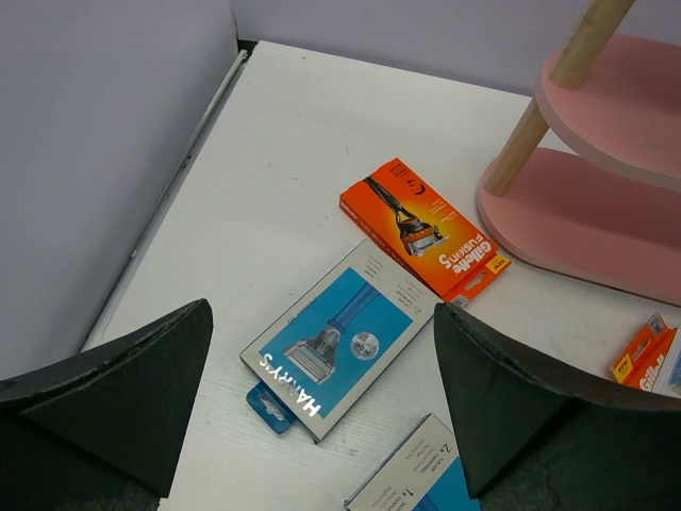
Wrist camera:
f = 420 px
Operator question: is the orange pack at <394, 204> to the gripper's left in this view? True or false?
Answer:
False.
From the wrist camera view, how far is the box at <320, 356> from the fingertips? [inches] Tell me briefly.
Answer:
The gap is 10.7 inches.
How far in the gripper's pointing direction does the orange pack at <394, 204> lie beyond the fingertips? [inches] Tell me briefly.
Answer:
11.5 inches more.
